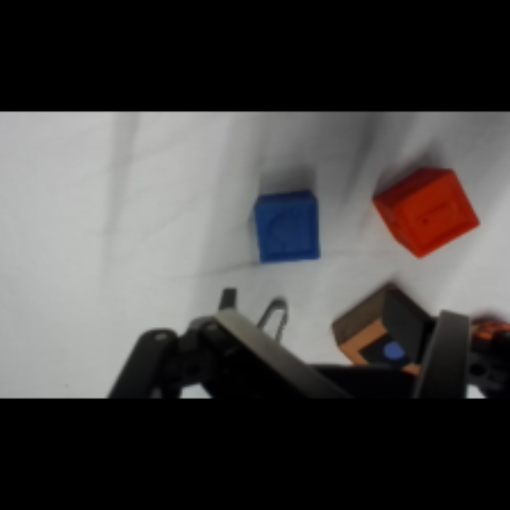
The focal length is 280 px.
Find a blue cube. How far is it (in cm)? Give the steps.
Pixel: (288, 224)
Edges: (259, 229), (318, 224)
Span in pixels = sqrt((318 - 259)^2 + (229 - 224)^2) = 59 px
True span ≈ 5.2 cm
Distance = focal length * true span / span in pixels = 280 * 5.2 / 59 = 24.7 cm
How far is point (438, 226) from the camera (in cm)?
23.6
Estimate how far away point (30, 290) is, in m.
0.35
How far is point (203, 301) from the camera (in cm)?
33.5
